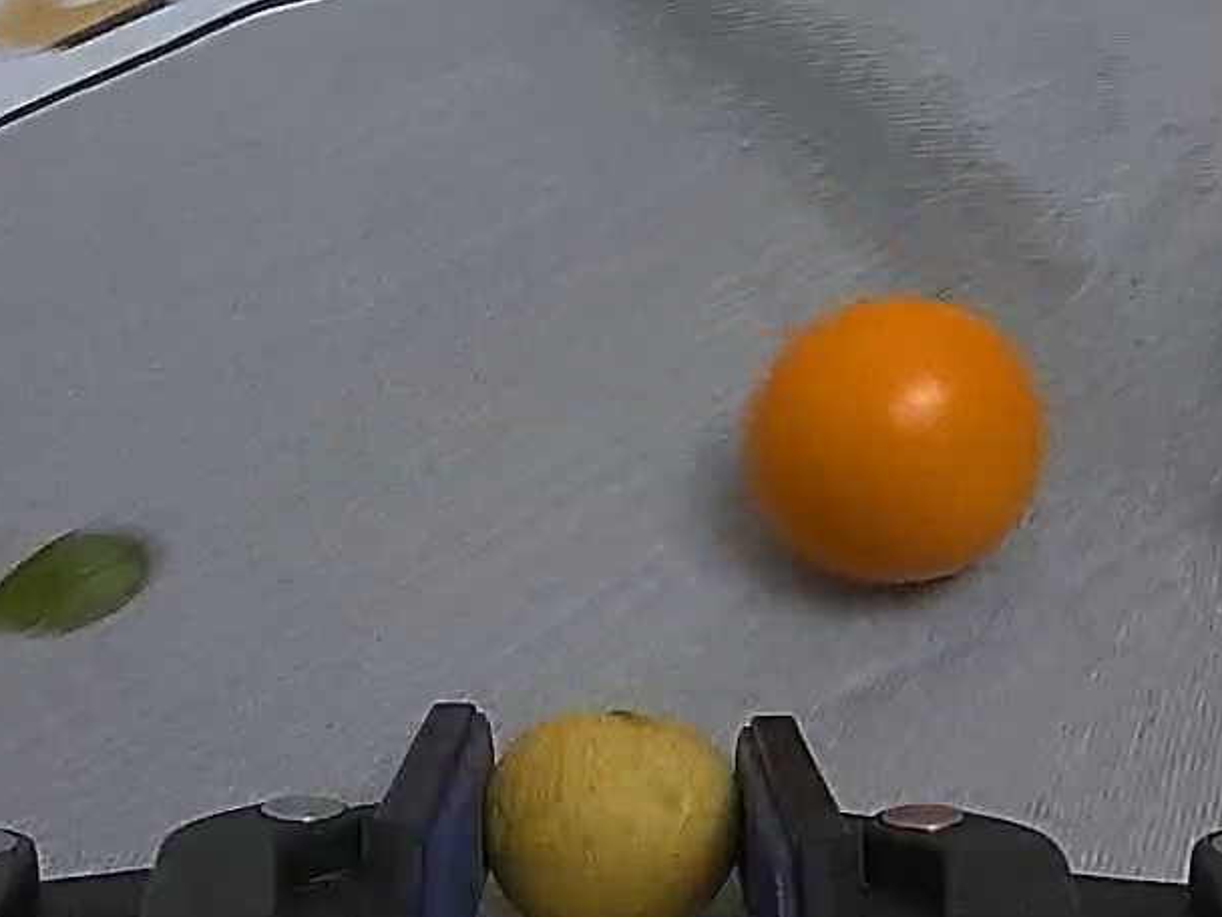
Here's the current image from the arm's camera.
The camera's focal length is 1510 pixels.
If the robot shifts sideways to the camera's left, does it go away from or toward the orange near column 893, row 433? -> away from
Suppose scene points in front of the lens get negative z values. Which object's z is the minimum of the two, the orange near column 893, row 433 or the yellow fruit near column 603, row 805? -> the orange
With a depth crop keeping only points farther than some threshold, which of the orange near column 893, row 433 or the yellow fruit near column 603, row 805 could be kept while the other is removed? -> the orange
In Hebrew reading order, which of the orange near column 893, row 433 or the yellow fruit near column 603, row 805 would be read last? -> the yellow fruit
